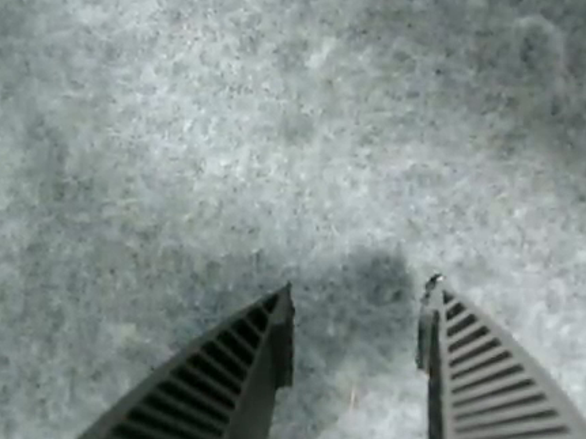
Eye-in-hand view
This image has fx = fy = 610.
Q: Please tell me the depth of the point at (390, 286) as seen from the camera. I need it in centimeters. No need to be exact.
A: 13 cm
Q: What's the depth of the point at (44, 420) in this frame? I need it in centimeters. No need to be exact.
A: 15 cm
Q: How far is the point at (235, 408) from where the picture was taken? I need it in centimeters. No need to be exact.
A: 9 cm
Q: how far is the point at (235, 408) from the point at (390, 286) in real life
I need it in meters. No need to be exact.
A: 0.05 m
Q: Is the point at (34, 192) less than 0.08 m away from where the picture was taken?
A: No
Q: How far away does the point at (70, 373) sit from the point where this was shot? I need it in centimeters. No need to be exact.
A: 15 cm
